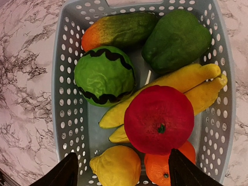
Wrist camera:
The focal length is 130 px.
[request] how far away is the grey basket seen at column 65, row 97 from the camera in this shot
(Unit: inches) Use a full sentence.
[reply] In this image, the depth of the grey basket seen at column 65, row 97 is roughly 6.7 inches.
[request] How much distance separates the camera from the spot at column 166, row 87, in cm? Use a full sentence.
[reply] From where the picture was taken, the spot at column 166, row 87 is about 12.1 centimeters away.
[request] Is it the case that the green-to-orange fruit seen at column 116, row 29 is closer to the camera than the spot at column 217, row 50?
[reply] No
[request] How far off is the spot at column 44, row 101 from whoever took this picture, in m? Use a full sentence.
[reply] Measured from the camera, the spot at column 44, row 101 is 0.254 meters away.
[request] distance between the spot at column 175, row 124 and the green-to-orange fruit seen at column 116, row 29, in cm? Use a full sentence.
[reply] The green-to-orange fruit seen at column 116, row 29 lies at a distance from the spot at column 175, row 124 of about 13.5 centimeters.
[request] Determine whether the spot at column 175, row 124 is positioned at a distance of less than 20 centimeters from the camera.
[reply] Yes
